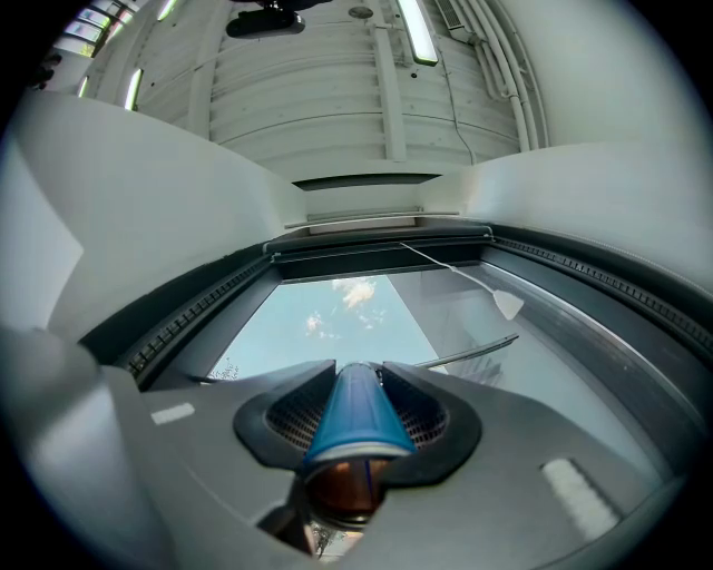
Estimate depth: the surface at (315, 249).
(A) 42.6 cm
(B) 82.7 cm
(A) 42.6 cm
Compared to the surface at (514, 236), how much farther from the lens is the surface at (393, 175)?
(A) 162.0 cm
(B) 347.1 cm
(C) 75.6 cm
(C) 75.6 cm
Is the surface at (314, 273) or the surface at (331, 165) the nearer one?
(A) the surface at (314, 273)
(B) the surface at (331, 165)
(A) the surface at (314, 273)
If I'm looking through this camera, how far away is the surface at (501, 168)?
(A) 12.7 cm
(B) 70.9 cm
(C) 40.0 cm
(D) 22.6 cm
(C) 40.0 cm
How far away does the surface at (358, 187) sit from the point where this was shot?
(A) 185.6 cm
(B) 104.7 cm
(B) 104.7 cm
